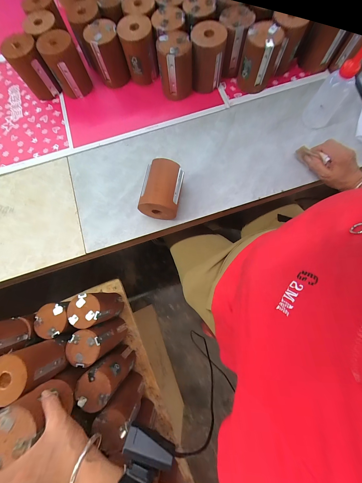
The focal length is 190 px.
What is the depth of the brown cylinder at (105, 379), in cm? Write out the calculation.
Opposite edges: (126, 344), (80, 408)
Physical size: about 20.8 cm
Apparent size = sqrt((126 - 80)^2 + (408 - 344)^2) = 79 px
Depth = focal length * physical size / apparent size = 190 * 20.8 / 79 = 50.0 cm
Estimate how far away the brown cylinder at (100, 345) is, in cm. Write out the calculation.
Opposite edges: (67, 360), (123, 319)
Physical size: about 19.0 cm
Apparent size = sqrt((123 - 67)^2 + (360 - 319)^2) = 69 px
Depth = focal length * physical size / apparent size = 190 * 19.0 / 69 = 52.3 cm
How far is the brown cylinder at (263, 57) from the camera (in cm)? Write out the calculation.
Opposite edges: (270, 20), (246, 93)
Physical size: about 18.7 cm
Apparent size = sqrt((270 - 246)^2 + (93 - 20)^2) = 77 px
Depth = focal length * physical size / apparent size = 190 * 18.7 / 77 = 46.1 cm
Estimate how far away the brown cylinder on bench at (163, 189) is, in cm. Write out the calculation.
Opposite edges: (170, 159), (155, 218)
Physical size: about 12.8 cm
Apparent size = sqrt((170 - 155)^2 + (218 - 159)^2) = 61 px
Depth = focal length * physical size / apparent size = 190 * 12.8 / 61 = 39.9 cm
